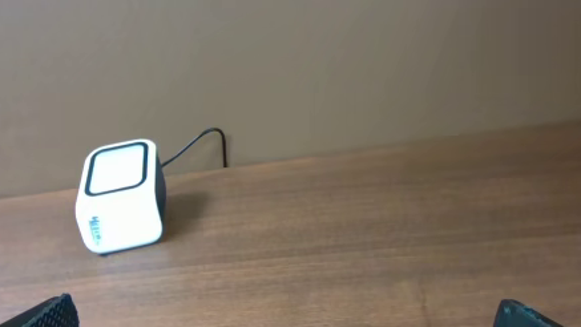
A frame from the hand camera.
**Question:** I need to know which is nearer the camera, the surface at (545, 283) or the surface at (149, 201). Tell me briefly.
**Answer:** The surface at (545, 283) is closer.

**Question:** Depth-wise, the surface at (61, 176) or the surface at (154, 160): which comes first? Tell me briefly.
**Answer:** The nearer one is the surface at (154, 160).

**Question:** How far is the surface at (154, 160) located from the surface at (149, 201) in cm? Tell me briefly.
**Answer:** approx 6.4cm

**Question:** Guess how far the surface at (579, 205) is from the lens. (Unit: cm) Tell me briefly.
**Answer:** About 43.2cm.

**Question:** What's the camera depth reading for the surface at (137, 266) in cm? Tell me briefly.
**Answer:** Somewhere near 45.5cm.

